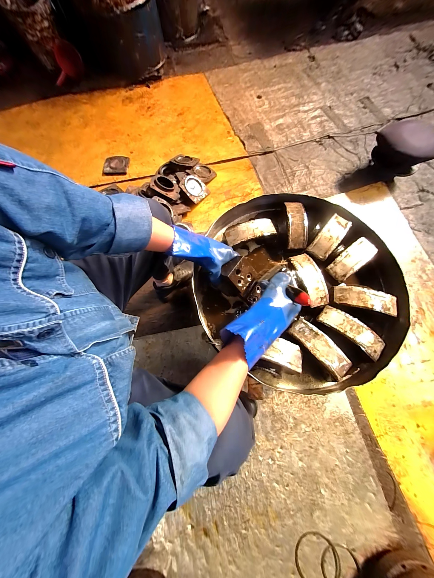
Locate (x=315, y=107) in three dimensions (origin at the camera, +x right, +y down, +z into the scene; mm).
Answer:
(774, -1432, 1449)

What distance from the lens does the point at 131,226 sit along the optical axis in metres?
0.310

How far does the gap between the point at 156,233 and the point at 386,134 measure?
4.796 ft

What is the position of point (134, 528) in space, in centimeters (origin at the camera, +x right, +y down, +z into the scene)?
(-7.0, 20.5, 15.7)

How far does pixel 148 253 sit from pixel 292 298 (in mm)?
372

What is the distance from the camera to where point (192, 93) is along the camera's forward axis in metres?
1.619

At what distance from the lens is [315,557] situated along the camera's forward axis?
592 mm

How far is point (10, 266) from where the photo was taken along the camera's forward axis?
19.8 cm

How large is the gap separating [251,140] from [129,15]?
1.630 metres

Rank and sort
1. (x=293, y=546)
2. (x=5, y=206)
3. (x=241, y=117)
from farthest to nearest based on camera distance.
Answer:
(x=241, y=117), (x=293, y=546), (x=5, y=206)

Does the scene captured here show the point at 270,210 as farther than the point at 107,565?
Yes

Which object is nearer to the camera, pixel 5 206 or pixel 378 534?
pixel 5 206

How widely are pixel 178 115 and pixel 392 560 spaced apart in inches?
100.27

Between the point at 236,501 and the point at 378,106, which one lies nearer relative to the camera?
the point at 236,501

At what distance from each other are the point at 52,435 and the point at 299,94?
237.2 centimetres

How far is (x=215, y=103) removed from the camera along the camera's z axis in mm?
1517

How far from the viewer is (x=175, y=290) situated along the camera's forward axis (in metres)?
0.862

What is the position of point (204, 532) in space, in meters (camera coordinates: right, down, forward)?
(-0.041, 0.818, 0.619)

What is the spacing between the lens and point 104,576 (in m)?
0.142

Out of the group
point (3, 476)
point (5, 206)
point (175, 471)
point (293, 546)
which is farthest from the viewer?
point (293, 546)

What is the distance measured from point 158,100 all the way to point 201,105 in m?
0.392

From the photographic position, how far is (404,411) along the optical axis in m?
0.759

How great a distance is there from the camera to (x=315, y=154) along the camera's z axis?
4.087 ft
